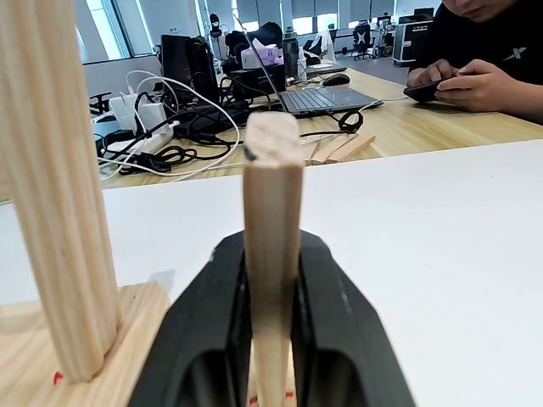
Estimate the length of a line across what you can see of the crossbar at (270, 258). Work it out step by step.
Physical size: about 1.3 cm
Endpoints: (245, 258), (298, 260)
Size in pixels = sqrt((298 - 245)^2 + (260 - 258)^2) = 53 px
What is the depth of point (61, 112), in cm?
9.4
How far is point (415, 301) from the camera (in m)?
0.180
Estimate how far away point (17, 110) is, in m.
0.083
